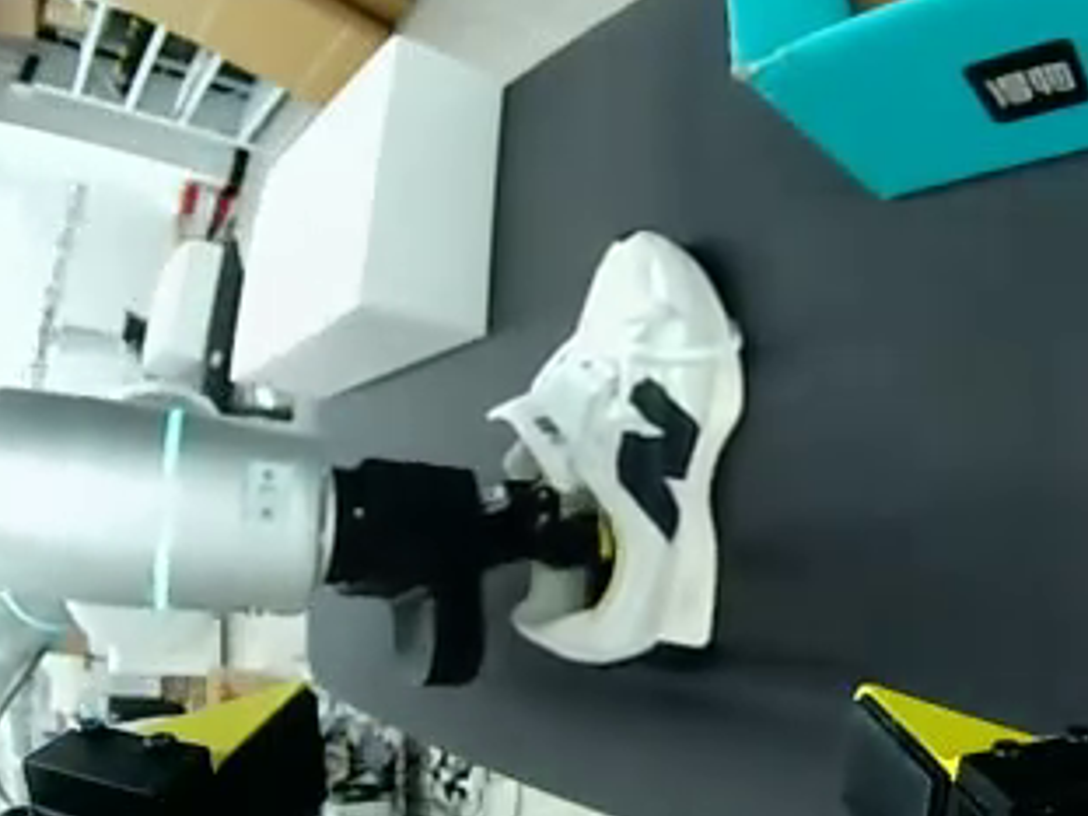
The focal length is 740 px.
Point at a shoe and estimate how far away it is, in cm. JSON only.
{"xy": [627, 418], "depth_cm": 45.1}
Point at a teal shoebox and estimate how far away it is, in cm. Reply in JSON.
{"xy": [977, 103], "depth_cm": 30.1}
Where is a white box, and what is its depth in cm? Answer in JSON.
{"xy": [369, 239], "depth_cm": 62.1}
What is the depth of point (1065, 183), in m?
0.331
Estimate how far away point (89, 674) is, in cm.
331.4
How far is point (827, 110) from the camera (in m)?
0.329
